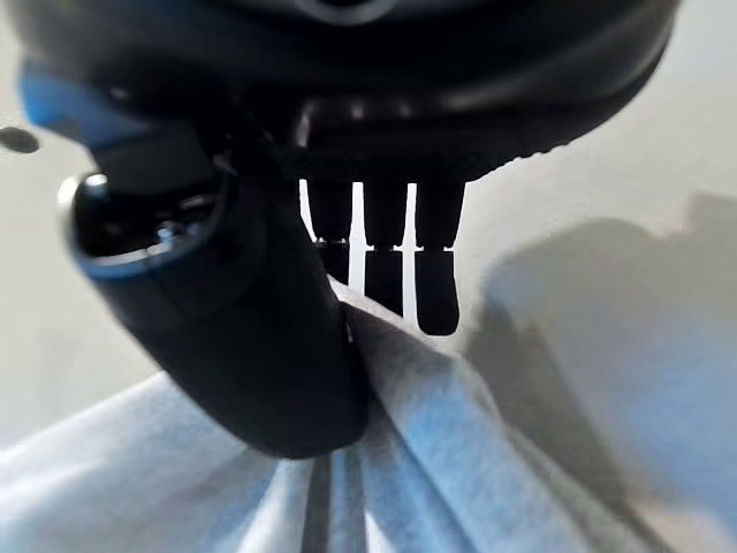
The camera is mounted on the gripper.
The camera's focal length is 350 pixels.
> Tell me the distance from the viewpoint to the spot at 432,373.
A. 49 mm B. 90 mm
B. 90 mm
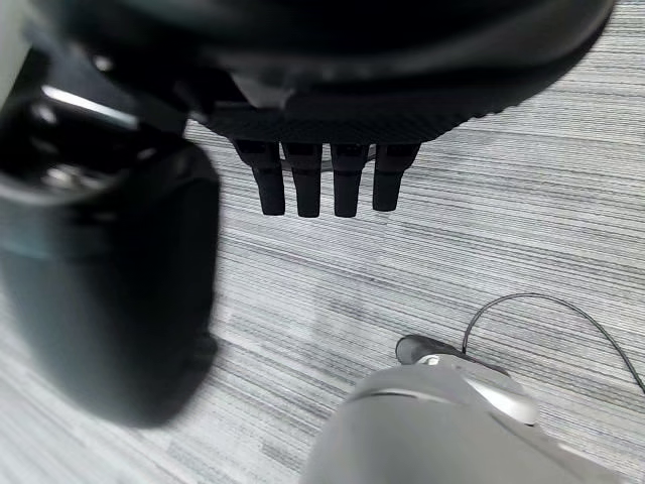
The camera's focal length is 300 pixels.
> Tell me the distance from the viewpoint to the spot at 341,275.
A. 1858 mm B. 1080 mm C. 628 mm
C. 628 mm
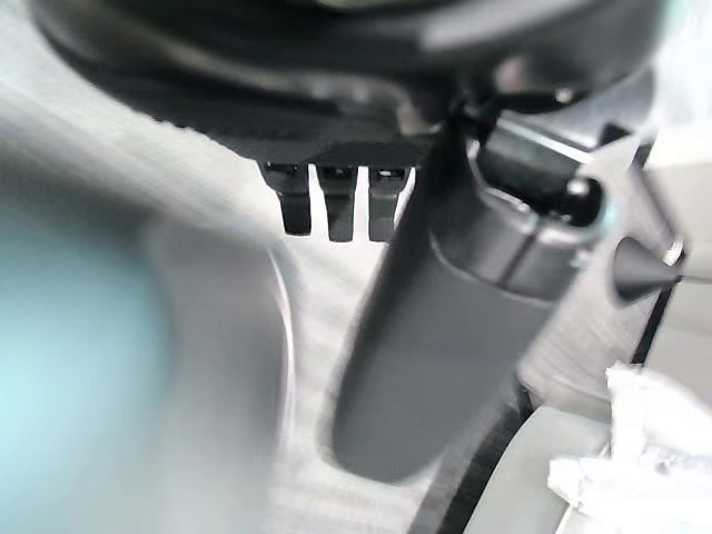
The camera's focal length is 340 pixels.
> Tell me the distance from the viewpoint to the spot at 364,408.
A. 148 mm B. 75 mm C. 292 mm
B. 75 mm
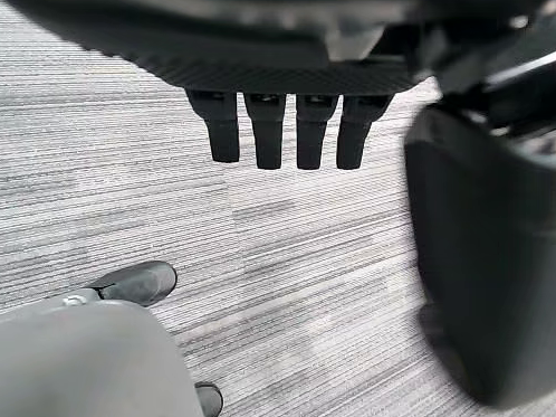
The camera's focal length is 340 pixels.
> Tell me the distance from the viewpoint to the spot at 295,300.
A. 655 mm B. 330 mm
A. 655 mm
